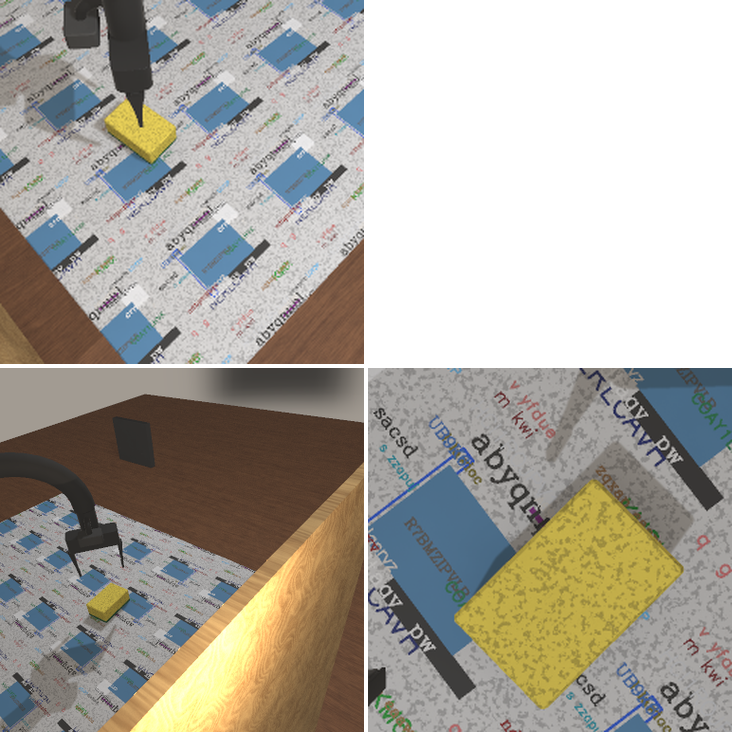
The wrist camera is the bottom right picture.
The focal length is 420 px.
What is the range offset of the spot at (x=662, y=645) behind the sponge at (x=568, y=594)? 0.043 m.
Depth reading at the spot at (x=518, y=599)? 0.215 m.
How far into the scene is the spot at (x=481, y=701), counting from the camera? 0.263 m.
